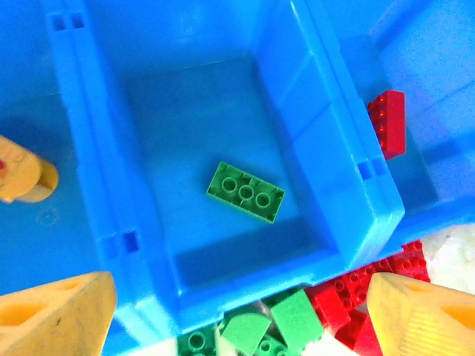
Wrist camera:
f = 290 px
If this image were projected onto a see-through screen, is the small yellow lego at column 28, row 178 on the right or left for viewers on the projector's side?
left
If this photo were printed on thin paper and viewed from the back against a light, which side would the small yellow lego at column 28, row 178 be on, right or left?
right
